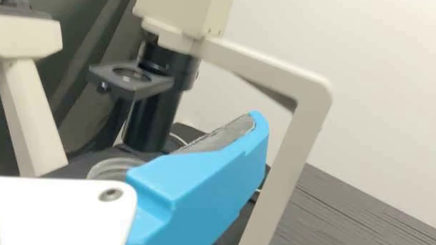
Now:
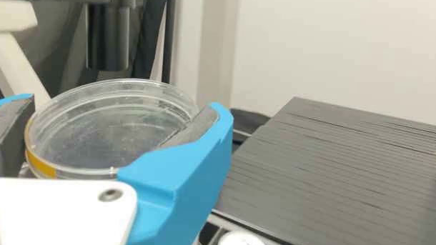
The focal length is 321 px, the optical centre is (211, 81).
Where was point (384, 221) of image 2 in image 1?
out of view
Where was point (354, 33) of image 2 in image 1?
[364, 100]
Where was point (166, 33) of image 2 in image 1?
hidden
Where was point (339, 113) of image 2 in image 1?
[345, 193]
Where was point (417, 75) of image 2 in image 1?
[416, 156]
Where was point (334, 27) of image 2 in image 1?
[346, 88]
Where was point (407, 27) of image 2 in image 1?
[418, 108]
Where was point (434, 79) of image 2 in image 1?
[431, 164]
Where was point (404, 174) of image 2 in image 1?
out of view
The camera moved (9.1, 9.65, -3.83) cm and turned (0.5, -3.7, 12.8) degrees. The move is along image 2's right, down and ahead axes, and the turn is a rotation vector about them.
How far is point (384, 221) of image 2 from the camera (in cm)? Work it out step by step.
In image 1: out of view, so can't triangulate
Depth by eye: about 30.7 cm
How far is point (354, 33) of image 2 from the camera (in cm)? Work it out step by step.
In image 1: (364, 100)
Lens distortion: small
Corrected for the turn = (364, 100) rotated by (-0.5, 3.7, -12.8) degrees = (391, 66)
Parallax in x = 391 - 354 = 37 px
Pixels from centre = 391 - 211 = 180 px
Depth = (focal length * move right - pixels from centre * move ahead) / parallax = (321 * 9.1 - 180 * (-3.83)) / 37 = (2921.1 - (-689.4)) / 37 = 3610.5 / 37 = 97.6 cm
